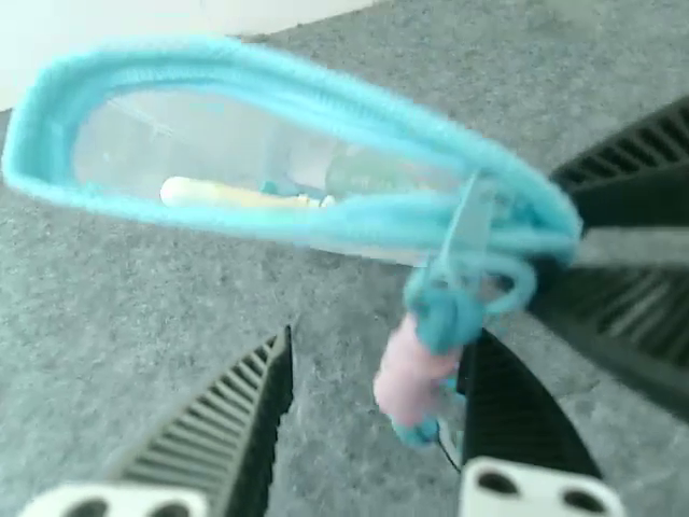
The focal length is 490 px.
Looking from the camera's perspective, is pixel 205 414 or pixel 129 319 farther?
pixel 129 319

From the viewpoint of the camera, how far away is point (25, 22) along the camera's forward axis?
29.2cm

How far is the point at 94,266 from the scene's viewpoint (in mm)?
245

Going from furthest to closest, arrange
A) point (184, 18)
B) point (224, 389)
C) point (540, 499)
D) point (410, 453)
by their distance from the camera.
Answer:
point (184, 18) → point (410, 453) → point (224, 389) → point (540, 499)

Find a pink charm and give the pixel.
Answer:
[415, 371]

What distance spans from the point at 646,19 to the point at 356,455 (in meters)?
0.294

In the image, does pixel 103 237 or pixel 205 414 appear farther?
pixel 103 237

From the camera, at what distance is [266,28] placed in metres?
0.302

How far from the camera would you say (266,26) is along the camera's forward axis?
0.302 metres

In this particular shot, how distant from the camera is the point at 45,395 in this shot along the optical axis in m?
0.220

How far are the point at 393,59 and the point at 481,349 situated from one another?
209 mm

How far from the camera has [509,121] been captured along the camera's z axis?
26.2 cm

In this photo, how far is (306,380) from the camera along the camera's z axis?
0.715ft

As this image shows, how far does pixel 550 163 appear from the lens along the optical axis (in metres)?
0.254

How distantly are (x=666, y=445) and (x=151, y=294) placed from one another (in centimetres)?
24.3

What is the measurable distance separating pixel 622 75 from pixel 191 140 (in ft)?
0.799

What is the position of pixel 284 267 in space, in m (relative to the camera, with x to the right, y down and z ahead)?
(-0.026, 0.006, 0.242)

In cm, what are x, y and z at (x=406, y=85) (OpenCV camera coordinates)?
(3.9, -9.4, 27.0)
